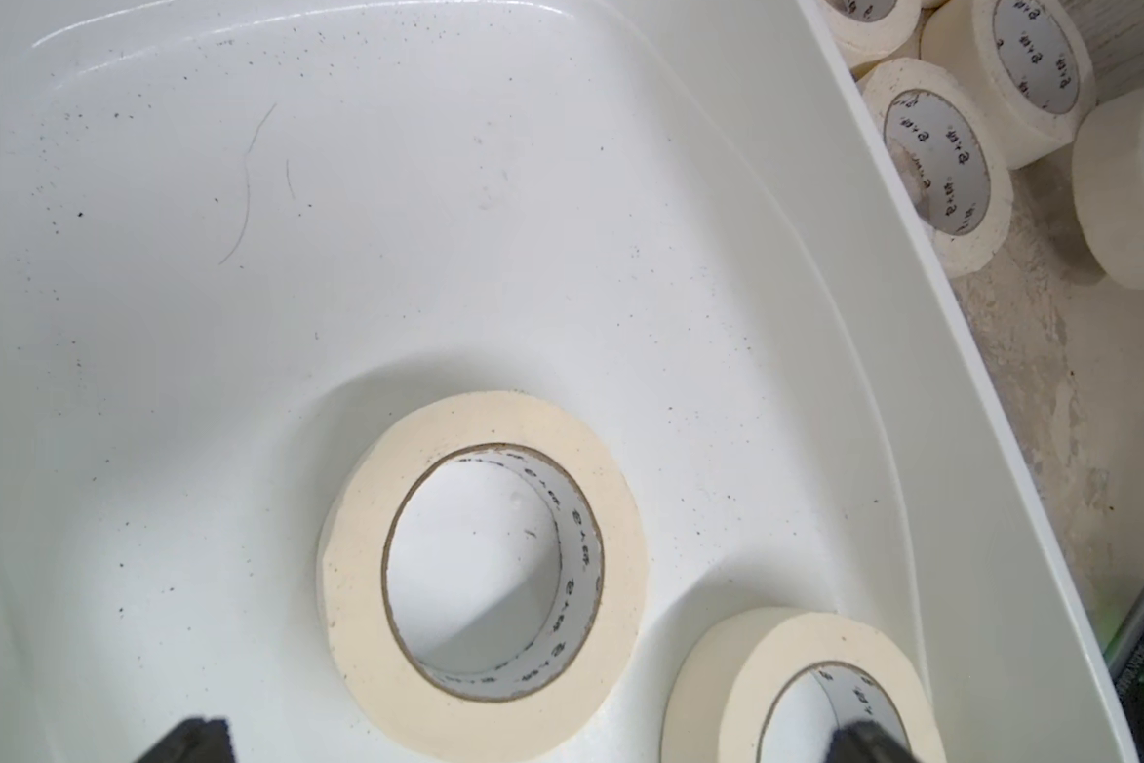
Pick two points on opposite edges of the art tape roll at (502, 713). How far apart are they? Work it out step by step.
Physical span: about 11.1 cm
Edges: (318, 578), (645, 578)
Span in pixels = 645 - 318 = 327 px
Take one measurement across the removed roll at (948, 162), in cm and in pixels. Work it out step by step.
Physical span: about 11.3 cm
Edges: (899, 58), (993, 255)
Span in pixels = sqrt((993 - 899)^2 + (255 - 58)^2) = 218 px
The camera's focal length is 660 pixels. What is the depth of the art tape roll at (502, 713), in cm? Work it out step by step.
Depth = focal length * physical span / span in pixels = 660 * 11.1 / 327 = 22.4 cm
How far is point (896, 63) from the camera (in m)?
0.36
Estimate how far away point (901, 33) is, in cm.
36.7
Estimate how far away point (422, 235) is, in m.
0.27
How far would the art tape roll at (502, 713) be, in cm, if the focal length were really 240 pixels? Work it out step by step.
Depth = focal length * physical span / span in pixels = 240 * 11.1 / 327 = 8.1 cm
